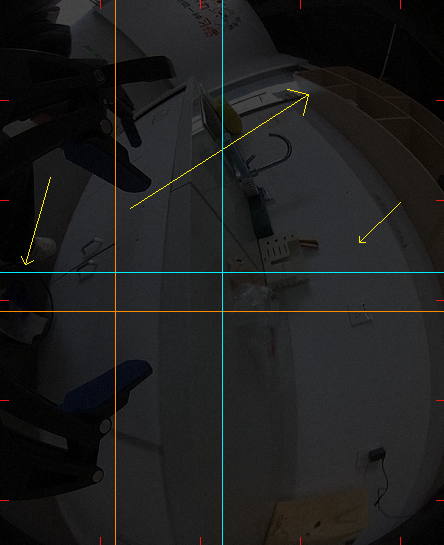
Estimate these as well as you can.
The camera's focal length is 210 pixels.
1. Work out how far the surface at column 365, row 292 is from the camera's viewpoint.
~68.9 cm
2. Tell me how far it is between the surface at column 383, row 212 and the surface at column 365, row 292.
~43.4 cm
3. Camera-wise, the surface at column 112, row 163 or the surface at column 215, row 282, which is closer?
the surface at column 112, row 163
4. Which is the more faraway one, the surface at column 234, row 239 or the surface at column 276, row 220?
the surface at column 276, row 220
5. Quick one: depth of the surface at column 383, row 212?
~72.8 cm
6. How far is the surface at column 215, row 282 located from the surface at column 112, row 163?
~30.1 cm
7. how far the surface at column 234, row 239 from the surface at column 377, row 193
~89.6 cm
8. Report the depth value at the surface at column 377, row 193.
~76.7 cm
